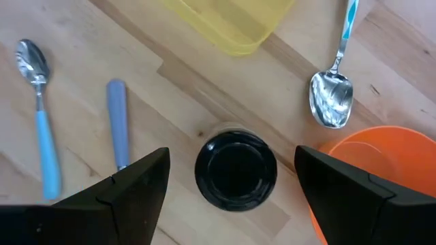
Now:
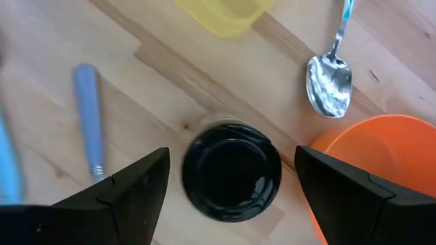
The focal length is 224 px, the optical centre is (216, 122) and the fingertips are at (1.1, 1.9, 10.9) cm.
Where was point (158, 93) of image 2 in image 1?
[177, 104]
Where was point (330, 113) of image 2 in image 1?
[329, 124]
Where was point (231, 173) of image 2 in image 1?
[235, 170]
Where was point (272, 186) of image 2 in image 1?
[268, 183]
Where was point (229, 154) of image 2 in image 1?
[233, 155]
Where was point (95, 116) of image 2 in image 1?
[123, 124]
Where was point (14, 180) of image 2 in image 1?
[55, 178]
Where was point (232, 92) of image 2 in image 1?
[242, 104]
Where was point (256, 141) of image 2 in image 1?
[255, 145]
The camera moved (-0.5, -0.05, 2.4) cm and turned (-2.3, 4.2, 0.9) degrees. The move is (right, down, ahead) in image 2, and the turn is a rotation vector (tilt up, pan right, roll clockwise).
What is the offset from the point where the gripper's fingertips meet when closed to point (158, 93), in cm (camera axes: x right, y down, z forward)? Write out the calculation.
Same point in image 1: (177, 104)
Lens distortion: small
Without the rotation = (177, 104) rotated by (2.3, -4.2, -0.9) degrees = (159, 95)
Shift in y = 95 − 93 = 2 px, too small to triangulate
Estimated depth ≈ 19.3 cm
Right of the camera = (x − centre x) × depth ÷ focal length = (158 − 216) × 19.3 ÷ 224 = -5.0 cm
Down from the camera = (y − centre y) × depth ÷ focal length = (93 − 122) × 19.3 ÷ 224 = -2.5 cm
Offset = (right, down, depth) − fingertips = (-5.0, -2.5, 19.3) − (1.1, 1.9, 10.9) = (-6.1, -4.4, 8.4) cm
Between the fingers? no
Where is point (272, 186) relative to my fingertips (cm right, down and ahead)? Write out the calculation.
Same point in image 1: (268, 183)
Lens distortion: small
Without the rotation = (268, 183) rotated by (2.3, -4.2, -0.9) degrees = (251, 172)
Shift in x = 251 − 272 = -21 px
Pixels from centre = 251 − 216 = 35 px
Depth = (focal length × move right − pixels from centre × move ahead) ÷ shift = (224 × (-0.5) − 35 × 2.4) ÷ (-21) = (-112 − 84) ÷ (-21) = -196 ÷ (-21) = 9.3 cm
Right of the camera = (x − centre x) × depth ÷ focal length = (272 − 216) × 9.3 ÷ 224 = 2.3 cm
Down from the camera = (y − centre y) × depth ÷ focal length = (186 − 122) × 9.3 ÷ 224 = 2.7 cm
Offset = (right, down, depth) − fingertips = (2.3, 2.7, 9.3) − (1.1, 1.9, 10.9) = (1.2, 0.8, -1.6) cm
Between the fingers? yes
